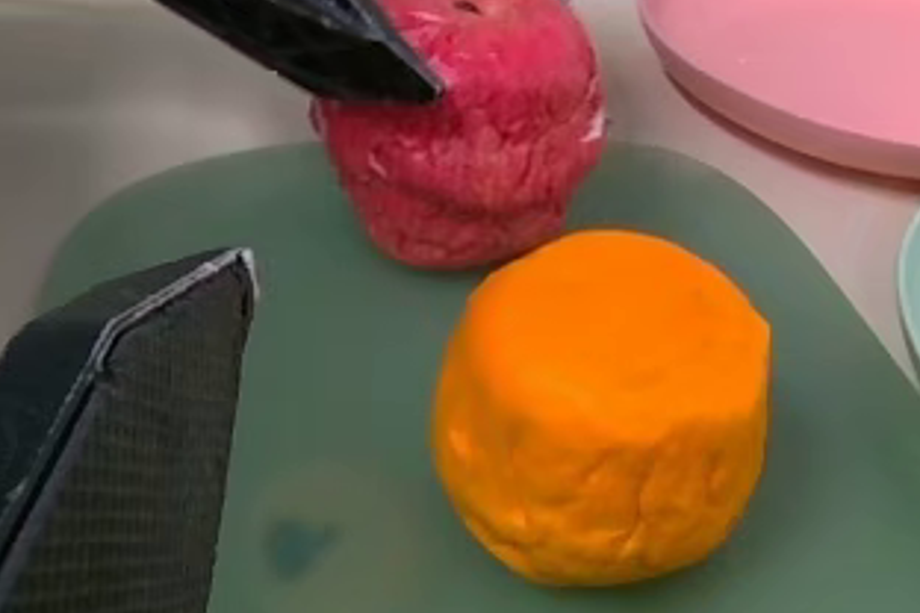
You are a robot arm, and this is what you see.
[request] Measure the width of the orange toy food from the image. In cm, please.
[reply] 6.3
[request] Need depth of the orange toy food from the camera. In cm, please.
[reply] 21.0
